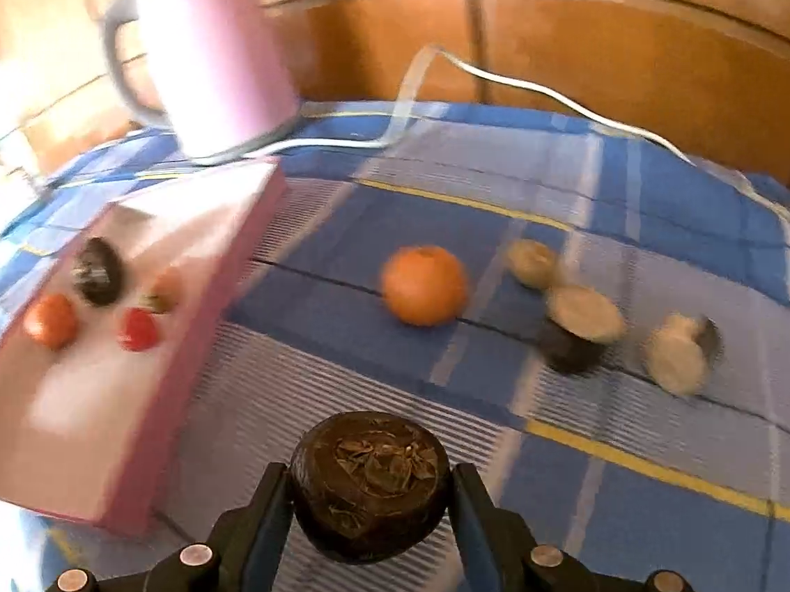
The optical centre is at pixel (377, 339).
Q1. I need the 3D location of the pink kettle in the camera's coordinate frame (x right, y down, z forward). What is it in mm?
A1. (-156, -299, 335)

